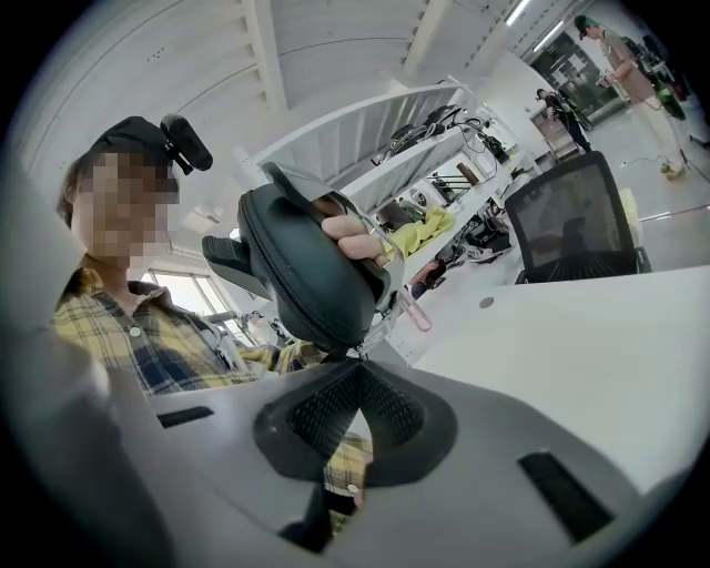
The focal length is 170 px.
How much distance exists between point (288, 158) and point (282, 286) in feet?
3.185

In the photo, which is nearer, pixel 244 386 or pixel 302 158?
pixel 244 386

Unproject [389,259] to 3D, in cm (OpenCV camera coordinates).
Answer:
(2.2, -1.5, 11.9)

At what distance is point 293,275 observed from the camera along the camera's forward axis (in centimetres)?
8.0

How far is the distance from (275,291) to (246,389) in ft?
0.166

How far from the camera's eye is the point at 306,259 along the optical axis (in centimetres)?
8.5

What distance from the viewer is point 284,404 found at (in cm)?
5.4

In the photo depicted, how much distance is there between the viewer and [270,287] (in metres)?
0.086

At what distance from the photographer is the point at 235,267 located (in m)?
0.094

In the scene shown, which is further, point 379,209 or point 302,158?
point 379,209

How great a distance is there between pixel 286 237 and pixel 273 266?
0.018 meters

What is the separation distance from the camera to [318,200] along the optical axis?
10.3cm

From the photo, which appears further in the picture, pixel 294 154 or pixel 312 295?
pixel 294 154

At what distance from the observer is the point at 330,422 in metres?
0.071

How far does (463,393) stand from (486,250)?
3.631ft

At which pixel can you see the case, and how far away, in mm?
(301, 265), 82 mm

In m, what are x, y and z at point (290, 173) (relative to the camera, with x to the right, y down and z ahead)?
(-0.041, -0.062, 0.085)

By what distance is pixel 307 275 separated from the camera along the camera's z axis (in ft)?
0.268
